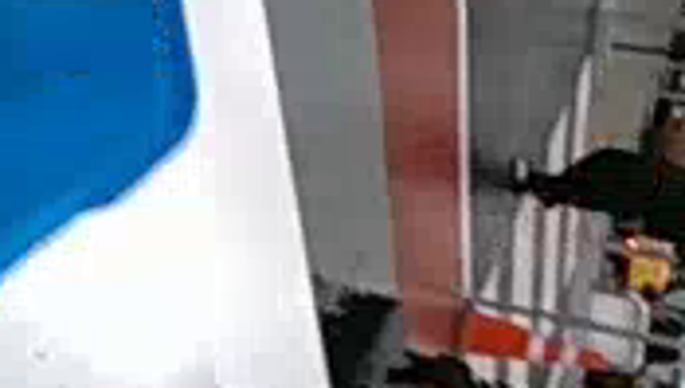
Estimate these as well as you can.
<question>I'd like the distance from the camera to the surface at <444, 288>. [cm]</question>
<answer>The surface at <444, 288> sits about 395.4cm away.</answer>
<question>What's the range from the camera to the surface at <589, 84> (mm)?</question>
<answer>I'd estimate 6946mm.</answer>
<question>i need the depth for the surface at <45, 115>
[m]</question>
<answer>Looks like 0.404m.</answer>
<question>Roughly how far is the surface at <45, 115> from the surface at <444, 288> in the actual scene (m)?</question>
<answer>3.635m or so.</answer>
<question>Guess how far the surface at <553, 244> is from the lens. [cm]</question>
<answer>Roughly 649.3cm.</answer>
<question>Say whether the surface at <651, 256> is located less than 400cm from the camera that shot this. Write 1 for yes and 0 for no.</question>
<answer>0</answer>
